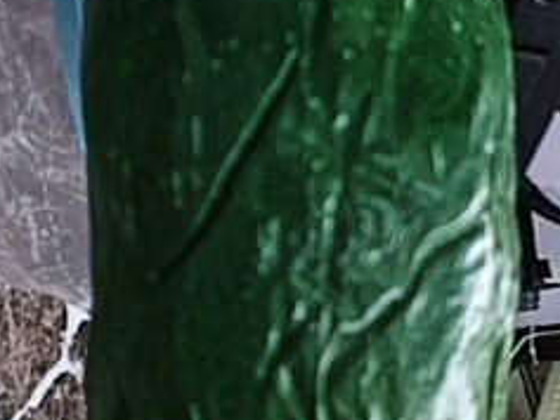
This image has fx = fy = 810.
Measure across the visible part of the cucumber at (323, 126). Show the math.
True span ≈ 3.7 cm
Edge pixels: (88, 130), (511, 123)
Span in pixels = √((511 - 88)² + (130 - 123)²) = 423 px
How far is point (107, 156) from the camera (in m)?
0.068
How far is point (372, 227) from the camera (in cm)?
6.2
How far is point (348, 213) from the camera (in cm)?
6.2
